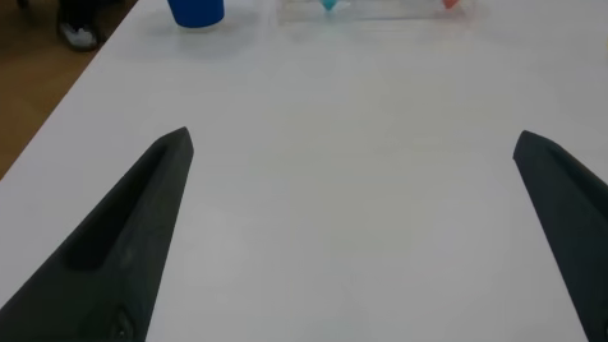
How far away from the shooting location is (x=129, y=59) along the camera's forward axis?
44.6 cm

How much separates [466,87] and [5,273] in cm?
39.1

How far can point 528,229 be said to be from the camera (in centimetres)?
26.9

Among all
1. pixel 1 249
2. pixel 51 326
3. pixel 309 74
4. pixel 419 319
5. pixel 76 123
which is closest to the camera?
pixel 51 326

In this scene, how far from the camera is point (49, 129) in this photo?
14.36 inches

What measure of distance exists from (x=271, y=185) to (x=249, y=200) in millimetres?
20

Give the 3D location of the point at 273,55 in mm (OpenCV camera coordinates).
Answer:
(-32, -124, 441)

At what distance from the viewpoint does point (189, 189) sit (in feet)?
1.011

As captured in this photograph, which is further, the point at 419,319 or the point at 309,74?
the point at 309,74

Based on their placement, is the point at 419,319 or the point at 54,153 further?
the point at 54,153

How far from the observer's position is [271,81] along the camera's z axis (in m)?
0.406

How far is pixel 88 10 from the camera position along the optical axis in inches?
75.92

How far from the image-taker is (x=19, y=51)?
198.8 cm

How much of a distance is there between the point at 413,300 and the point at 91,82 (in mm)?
366

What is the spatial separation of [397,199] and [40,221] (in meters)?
0.250

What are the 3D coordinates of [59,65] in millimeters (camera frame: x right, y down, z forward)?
(-1099, -476, 1884)

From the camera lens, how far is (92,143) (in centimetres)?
34.9

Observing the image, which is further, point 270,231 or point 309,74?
point 309,74

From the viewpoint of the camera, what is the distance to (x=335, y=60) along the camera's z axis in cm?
43.1

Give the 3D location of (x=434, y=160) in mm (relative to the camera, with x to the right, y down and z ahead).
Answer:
(103, -9, 319)

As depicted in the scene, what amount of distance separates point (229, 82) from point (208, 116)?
56 millimetres

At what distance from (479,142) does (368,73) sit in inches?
5.28

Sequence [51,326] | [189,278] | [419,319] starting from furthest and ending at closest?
1. [189,278]
2. [419,319]
3. [51,326]
